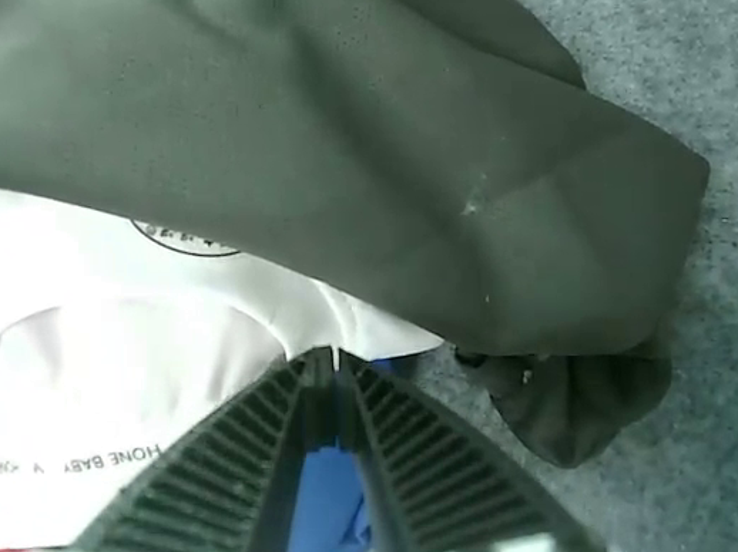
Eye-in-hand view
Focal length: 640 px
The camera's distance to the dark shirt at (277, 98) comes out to 5.6in.
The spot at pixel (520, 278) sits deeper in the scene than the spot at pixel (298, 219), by 0.9in.
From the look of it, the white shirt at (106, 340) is 6.0in from the camera.
